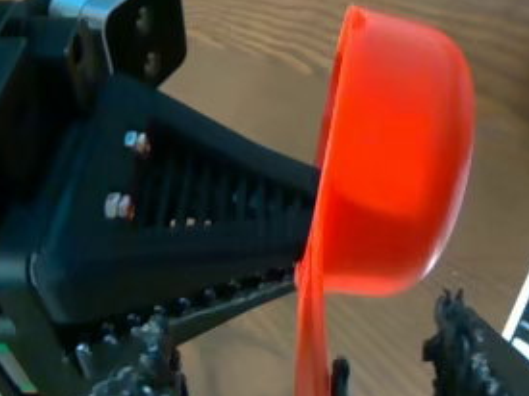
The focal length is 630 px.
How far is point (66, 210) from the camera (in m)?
0.13
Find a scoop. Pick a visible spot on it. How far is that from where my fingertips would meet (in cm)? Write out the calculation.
Where the fingertips would meet: at (284, 378), depth ≈ 9.5 cm
Scoop: at (401, 100), depth ≈ 12.5 cm
Ahead = object depth - fingertip depth = 12.5 - 9.5 = 3.0 cm
Right of the fingertips ≈ 2.3 cm
Down from the fingertips ≈ -4.4 cm
Straight-line distance = √(ahead² + right² + down²) = √(3.0² + 2.3² + (-4.4)²) = 5.8 cm
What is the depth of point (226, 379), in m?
0.43
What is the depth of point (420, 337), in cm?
33.1
